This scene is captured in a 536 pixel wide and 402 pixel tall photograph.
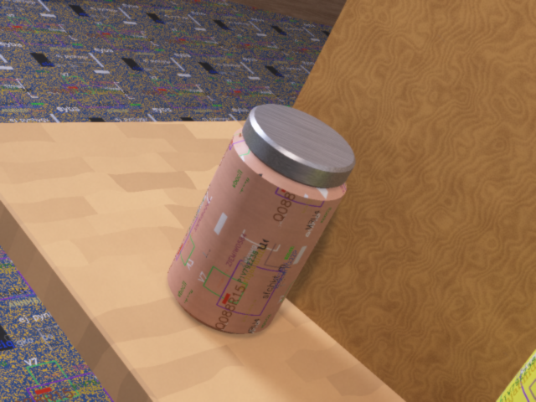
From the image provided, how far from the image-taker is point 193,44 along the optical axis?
3.287 m

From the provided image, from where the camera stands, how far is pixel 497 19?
53.1cm

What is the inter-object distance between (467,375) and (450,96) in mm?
174

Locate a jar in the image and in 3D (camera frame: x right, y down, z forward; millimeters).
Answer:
(260, 219), at (-5, 10, 539)

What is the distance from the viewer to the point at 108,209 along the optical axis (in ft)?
2.116

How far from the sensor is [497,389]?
1.874 ft

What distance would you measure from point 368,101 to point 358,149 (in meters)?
0.032

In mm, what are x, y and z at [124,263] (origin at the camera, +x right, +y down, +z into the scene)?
(-93, 40, 602)

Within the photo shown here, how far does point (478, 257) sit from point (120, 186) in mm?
265

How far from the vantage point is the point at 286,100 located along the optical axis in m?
3.237

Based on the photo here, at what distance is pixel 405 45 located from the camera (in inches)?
22.24

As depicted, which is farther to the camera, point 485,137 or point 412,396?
point 412,396

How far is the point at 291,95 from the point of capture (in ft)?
10.780

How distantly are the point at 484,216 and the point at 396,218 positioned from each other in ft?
0.192

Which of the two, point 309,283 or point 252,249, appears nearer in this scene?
point 252,249

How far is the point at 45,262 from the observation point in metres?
0.574

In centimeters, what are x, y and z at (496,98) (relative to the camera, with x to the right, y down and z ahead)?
(13.2, -6.0, 53.9)
